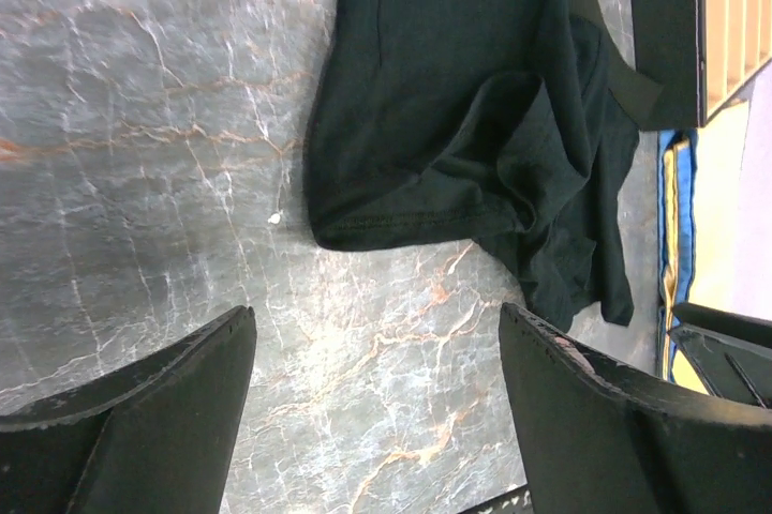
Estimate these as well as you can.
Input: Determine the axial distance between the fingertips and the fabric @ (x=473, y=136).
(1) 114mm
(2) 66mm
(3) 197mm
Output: (1) 114mm
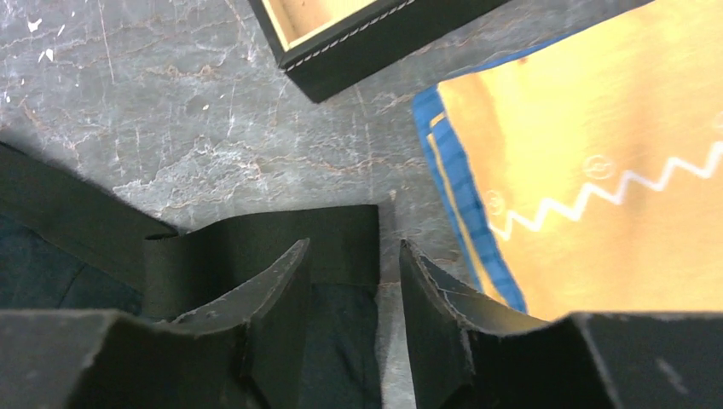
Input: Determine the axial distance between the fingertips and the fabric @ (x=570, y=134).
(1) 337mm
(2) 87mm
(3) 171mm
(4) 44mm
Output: (4) 44mm
